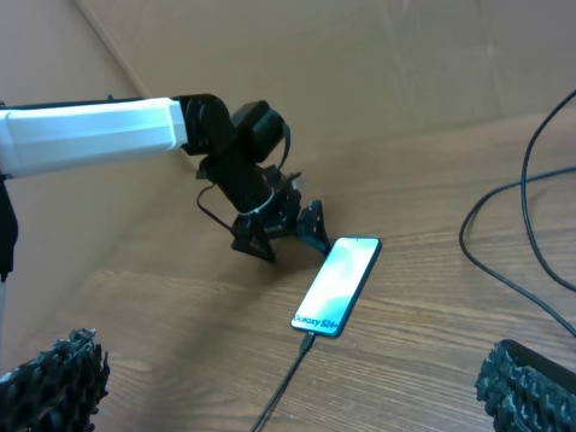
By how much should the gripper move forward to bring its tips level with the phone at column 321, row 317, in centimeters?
32.0
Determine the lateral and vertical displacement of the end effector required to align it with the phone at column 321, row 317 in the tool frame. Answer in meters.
right by 0.021; down by 0.249
